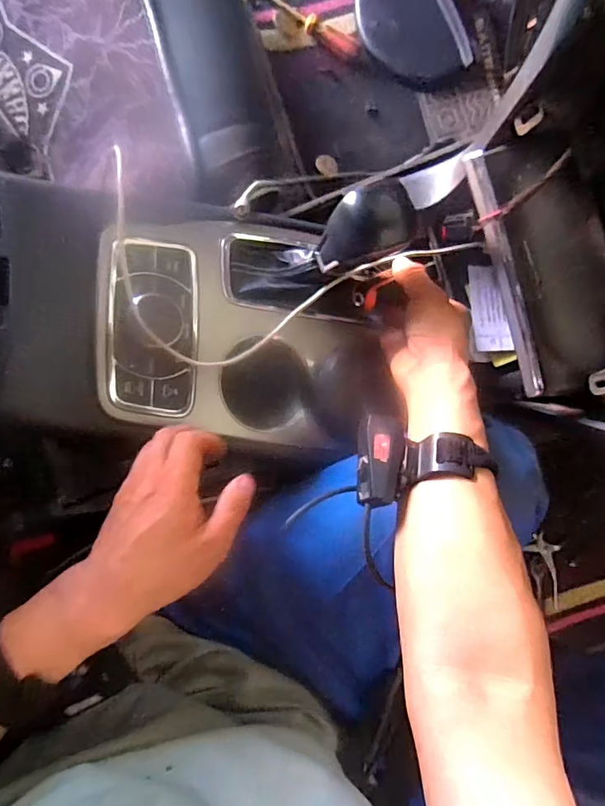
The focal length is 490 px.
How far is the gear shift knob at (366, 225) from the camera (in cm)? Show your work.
Endpoints: (315, 252), (416, 215)
Physical size ≈ 9.0 cm
Size in the image = √((416 - 315)² + (252 - 215)²) = 108 px
Distance from the camera = focal length × physical size / size in the image = 490 × 9.0 / 108 = 40.8 cm
